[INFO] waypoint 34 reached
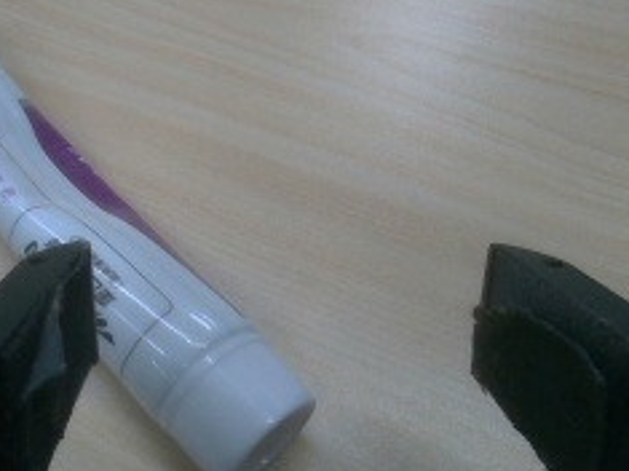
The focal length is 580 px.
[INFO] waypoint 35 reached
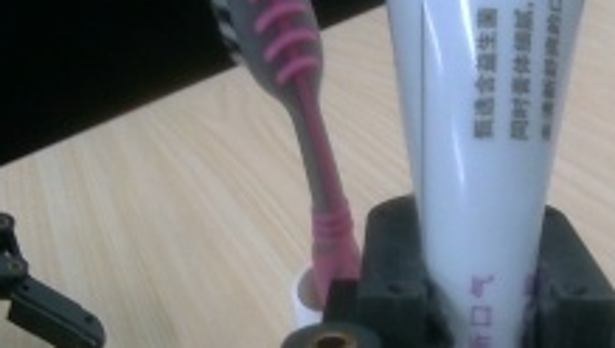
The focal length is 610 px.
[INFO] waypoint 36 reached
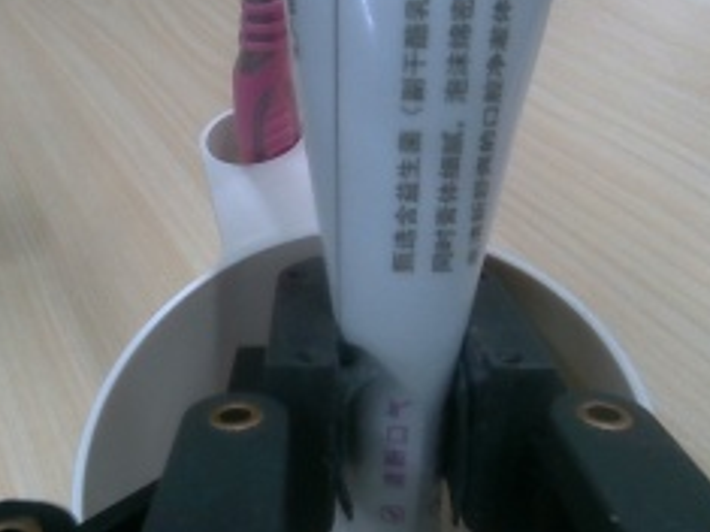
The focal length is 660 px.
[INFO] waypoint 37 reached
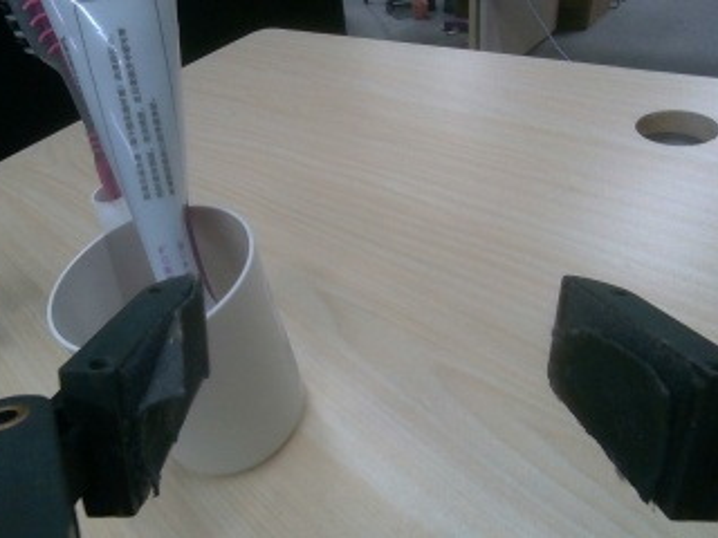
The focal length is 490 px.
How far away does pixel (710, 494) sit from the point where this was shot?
0.071 m

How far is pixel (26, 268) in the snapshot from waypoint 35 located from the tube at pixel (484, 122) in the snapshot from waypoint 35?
0.247 m

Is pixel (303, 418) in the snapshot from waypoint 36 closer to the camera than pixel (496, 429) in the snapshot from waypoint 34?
yes

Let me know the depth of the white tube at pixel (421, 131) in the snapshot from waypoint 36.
0.062 m

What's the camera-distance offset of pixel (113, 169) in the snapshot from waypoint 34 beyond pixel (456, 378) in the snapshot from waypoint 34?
0.029 m

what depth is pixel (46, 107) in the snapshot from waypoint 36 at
0.318 m

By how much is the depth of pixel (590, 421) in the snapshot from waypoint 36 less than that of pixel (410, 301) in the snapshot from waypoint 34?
0.092 m

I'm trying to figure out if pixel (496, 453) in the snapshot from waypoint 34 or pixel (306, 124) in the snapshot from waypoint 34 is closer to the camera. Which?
pixel (496, 453) in the snapshot from waypoint 34

